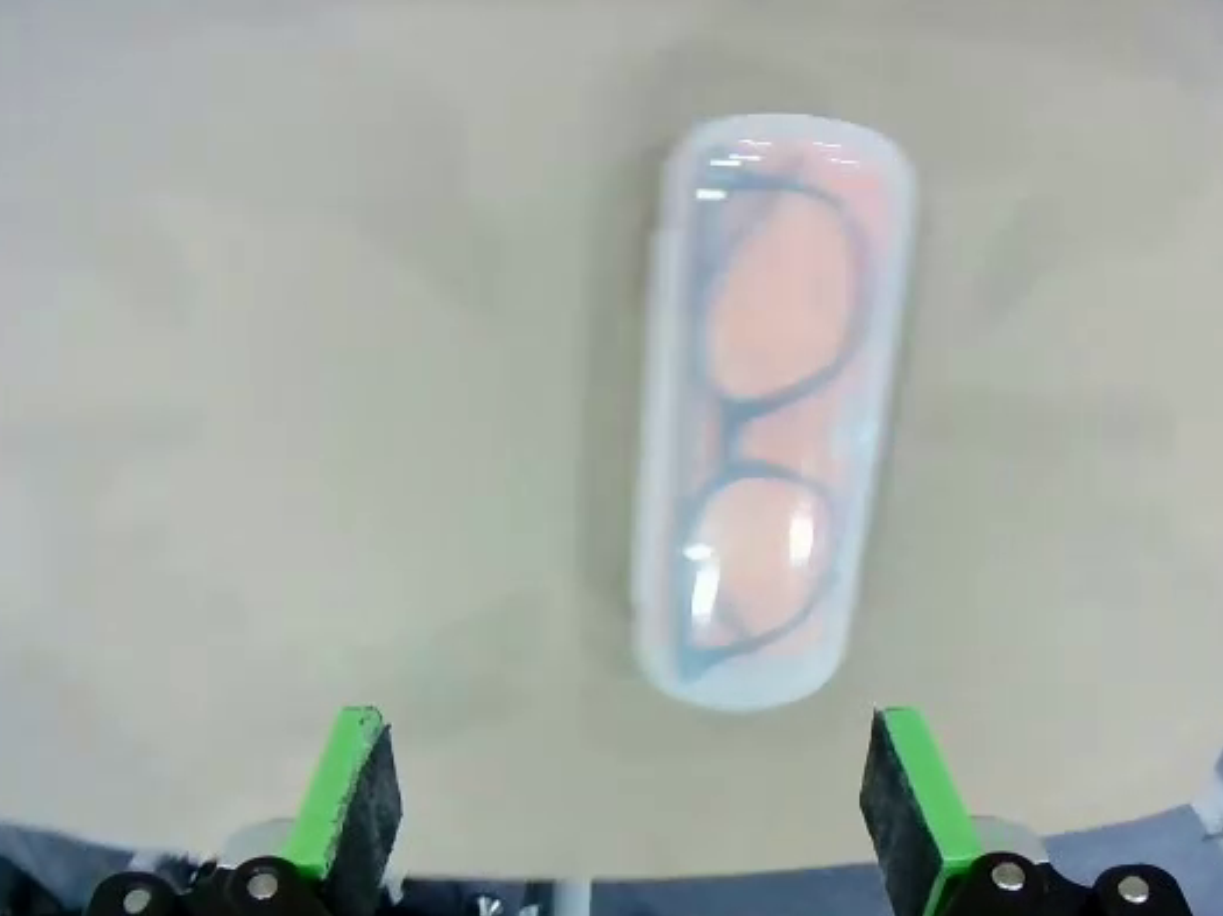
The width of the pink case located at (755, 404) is 2.8in.
